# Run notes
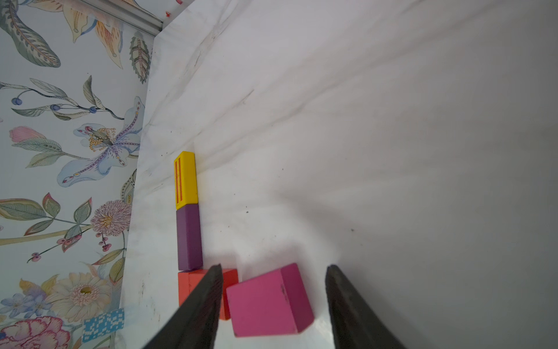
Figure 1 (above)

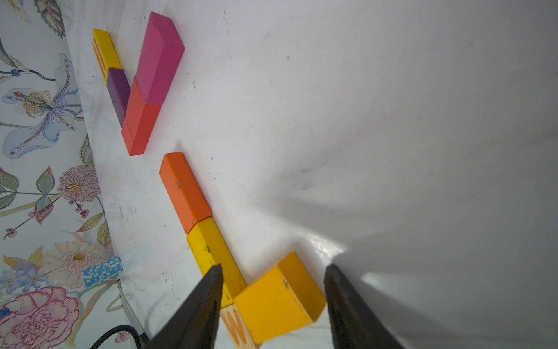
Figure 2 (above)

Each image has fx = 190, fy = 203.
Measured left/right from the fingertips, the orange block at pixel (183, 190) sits 70mm left.
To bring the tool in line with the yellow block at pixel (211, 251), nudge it left.
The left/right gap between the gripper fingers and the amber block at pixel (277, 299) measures 2mm right.
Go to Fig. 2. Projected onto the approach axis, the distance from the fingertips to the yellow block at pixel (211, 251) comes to 39mm.
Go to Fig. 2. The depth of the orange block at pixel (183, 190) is 152mm.
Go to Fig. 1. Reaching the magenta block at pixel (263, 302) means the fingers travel 6mm left, 28mm down and 6mm forward.
